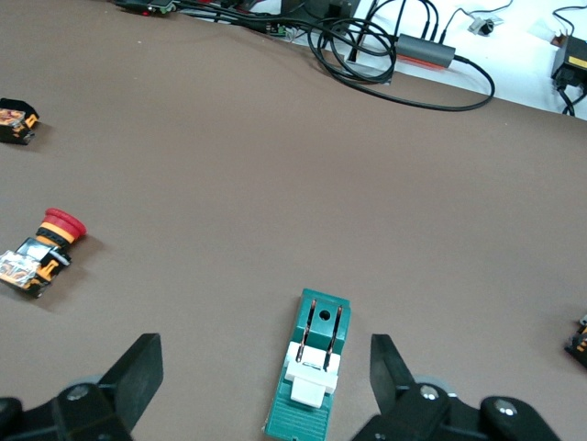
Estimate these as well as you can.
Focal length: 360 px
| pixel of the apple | not in this picture |
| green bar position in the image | [309, 365] |
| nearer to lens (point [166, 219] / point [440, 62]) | point [166, 219] |
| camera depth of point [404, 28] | 634 mm |
